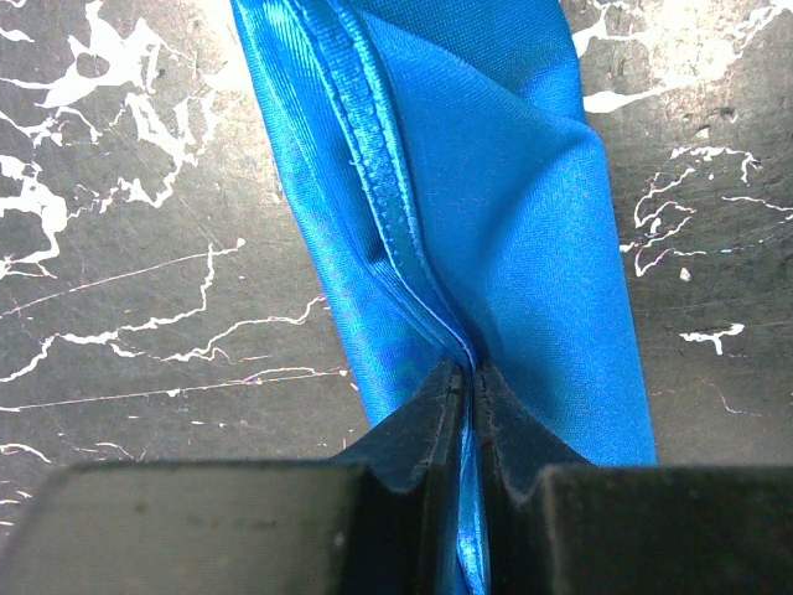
- Approach-axis distance from fingertips to the cloth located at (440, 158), please. Give it in centimetres.
- 2.7 centimeters
- Relative to the gripper, how far over to the left or right is the cloth (centimetres)?
- left by 0.6 centimeters
